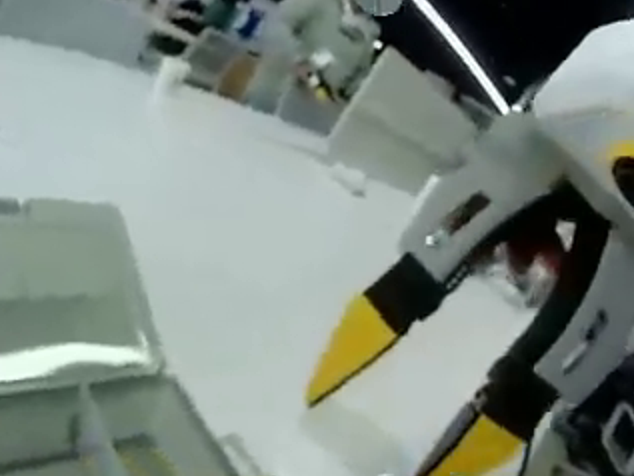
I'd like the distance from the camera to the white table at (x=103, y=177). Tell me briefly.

Roughly 17.2in.

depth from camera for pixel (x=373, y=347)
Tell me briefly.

The camera is 5.6in from pixel (x=373, y=347).

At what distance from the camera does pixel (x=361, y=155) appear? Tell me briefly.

Pixel (x=361, y=155) sits about 49.6in away.

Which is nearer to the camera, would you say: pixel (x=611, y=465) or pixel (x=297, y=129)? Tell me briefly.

Pixel (x=297, y=129) is nearer.

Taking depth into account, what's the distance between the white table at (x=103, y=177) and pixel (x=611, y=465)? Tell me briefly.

approx 110.8in

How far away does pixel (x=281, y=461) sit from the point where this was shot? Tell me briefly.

About 9.7in from the camera.

